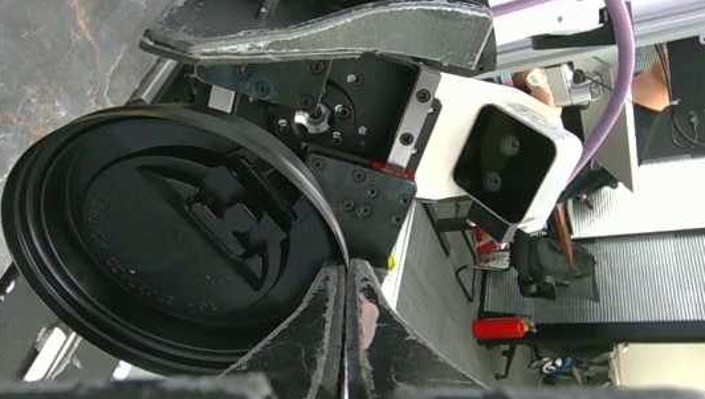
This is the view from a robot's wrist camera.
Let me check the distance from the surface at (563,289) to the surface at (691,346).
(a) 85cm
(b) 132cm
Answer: (a)
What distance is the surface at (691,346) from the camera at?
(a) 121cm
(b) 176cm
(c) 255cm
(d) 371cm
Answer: (d)
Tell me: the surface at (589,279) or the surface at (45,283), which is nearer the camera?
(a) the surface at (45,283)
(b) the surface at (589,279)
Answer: (a)
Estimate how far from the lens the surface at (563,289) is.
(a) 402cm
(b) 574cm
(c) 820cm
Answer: (a)
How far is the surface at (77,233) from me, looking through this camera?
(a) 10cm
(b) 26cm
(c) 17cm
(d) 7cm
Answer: (c)
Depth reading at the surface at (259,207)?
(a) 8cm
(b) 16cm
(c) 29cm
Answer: (b)
